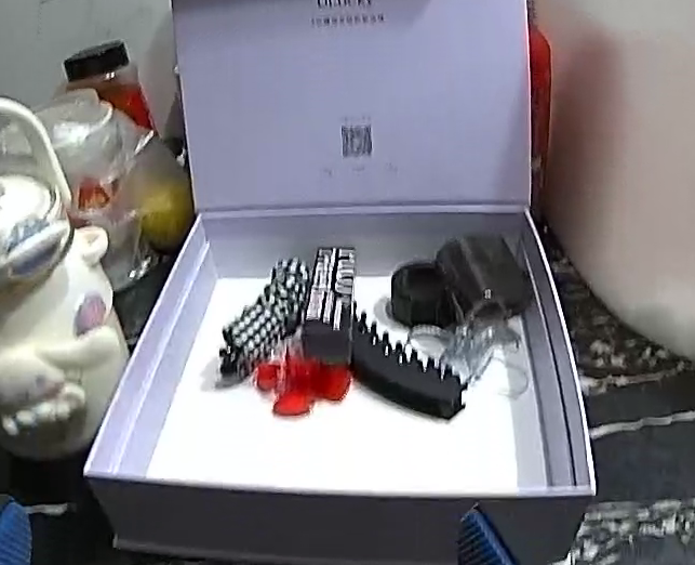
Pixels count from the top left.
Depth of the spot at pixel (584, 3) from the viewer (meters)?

0.375

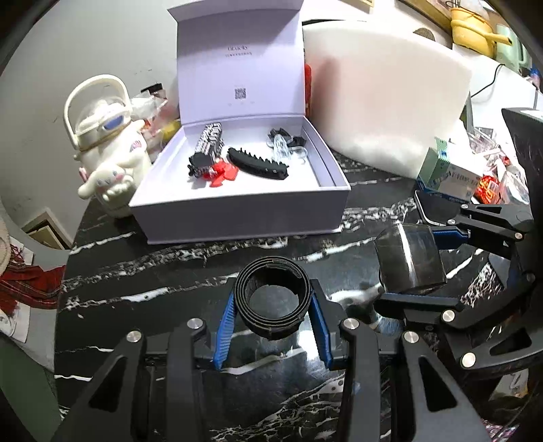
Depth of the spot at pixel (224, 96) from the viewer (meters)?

0.300

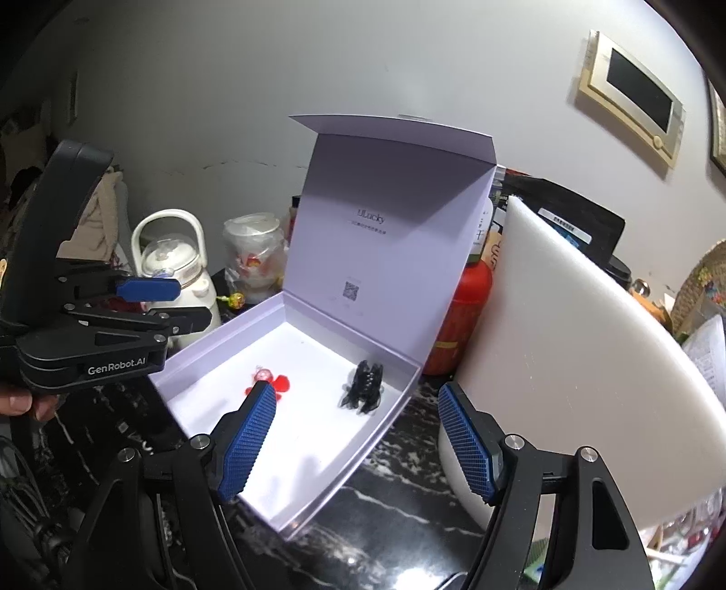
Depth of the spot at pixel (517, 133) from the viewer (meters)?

0.330

